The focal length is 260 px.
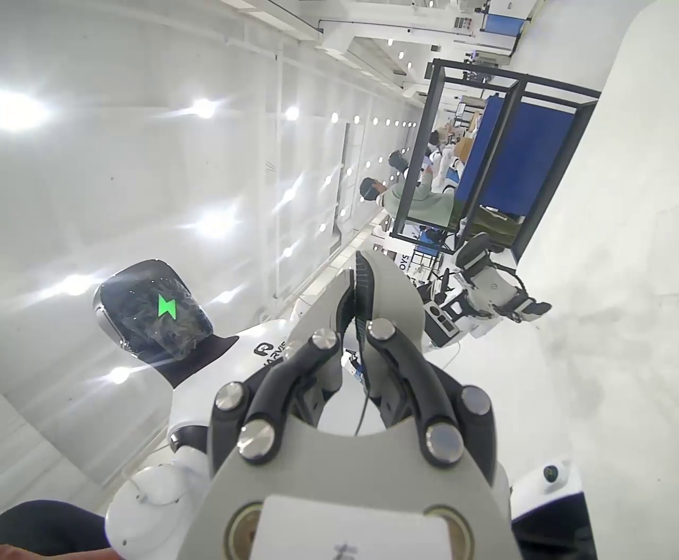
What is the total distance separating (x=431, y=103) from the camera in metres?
1.172

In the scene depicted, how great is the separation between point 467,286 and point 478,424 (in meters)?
0.366

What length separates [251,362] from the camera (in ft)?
1.476

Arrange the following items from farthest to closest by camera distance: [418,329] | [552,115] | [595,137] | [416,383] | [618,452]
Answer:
[552,115]
[595,137]
[618,452]
[418,329]
[416,383]

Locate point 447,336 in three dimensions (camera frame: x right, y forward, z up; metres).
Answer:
(0.151, 0.391, -0.108)

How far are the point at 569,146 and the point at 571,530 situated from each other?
1.442 meters

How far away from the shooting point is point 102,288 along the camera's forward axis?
1.464ft

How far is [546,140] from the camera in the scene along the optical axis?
4.614 ft

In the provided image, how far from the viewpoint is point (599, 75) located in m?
1.900

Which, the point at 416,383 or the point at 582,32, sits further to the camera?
the point at 582,32

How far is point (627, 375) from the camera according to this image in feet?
0.871

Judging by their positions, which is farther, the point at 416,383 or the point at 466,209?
the point at 466,209

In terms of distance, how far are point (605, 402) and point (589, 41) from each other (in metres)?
3.612

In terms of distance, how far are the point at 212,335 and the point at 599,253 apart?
74.6 centimetres

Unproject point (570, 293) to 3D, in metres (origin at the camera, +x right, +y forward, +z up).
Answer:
(0.368, 0.419, -0.046)

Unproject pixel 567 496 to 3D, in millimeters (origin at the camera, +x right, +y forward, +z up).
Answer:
(552, 591, -592)

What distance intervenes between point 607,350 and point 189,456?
0.623 m

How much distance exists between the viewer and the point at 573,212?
48.7 centimetres

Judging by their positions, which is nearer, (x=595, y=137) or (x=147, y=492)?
(x=147, y=492)

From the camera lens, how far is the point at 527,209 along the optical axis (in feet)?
5.123

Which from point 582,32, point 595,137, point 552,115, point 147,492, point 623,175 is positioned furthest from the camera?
point 582,32

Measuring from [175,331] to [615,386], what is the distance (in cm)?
69.9

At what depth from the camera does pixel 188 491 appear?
328 mm
